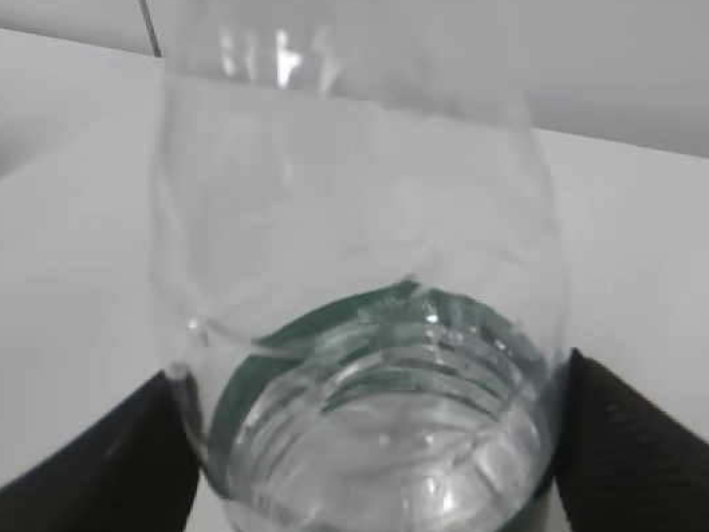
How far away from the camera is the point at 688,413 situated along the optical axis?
0.655ft

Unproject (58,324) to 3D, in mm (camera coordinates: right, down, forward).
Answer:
(-116, 23, 267)

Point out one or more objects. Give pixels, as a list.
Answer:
- bottle (366, 405)

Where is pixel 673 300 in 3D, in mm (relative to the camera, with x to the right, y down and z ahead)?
(117, 13, 238)

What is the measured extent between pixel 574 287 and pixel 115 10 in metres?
0.439

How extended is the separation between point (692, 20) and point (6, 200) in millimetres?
353

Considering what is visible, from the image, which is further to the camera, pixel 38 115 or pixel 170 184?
pixel 38 115

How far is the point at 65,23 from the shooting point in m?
0.575

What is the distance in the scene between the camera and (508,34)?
1.191ft

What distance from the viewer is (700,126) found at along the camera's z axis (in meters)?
0.335

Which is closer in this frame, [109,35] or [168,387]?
[168,387]

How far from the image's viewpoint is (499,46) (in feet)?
1.212

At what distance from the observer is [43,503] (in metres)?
0.077

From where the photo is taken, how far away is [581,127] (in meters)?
0.371

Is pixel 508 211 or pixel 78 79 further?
pixel 78 79

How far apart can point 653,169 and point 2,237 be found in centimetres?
31.1

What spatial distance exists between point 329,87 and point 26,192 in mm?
177

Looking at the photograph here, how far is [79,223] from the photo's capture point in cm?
32.5
